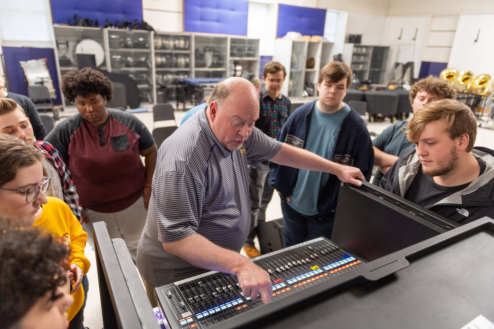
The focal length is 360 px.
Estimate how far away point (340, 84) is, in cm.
225.1
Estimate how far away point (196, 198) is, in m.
1.547
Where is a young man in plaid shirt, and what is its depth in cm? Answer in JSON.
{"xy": [271, 128], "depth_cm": 320.2}
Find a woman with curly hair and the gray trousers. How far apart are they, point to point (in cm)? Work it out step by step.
Woman with curly hair: at (106, 156), depth ≈ 228.4 cm
Gray trousers: at (258, 198), depth ≈ 311.2 cm
Difference in the image plane ≈ 105.0 cm
Depth difference = 311.2 - 228.4 = 82.8 cm
Straight-line distance = sqrt(difference in the image plane^2 + depth difference^2) = sqrt(105.0^2 + 82.8^2) = 133.7 cm
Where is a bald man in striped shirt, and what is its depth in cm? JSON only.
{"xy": [214, 192], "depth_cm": 163.5}
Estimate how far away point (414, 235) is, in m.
1.451
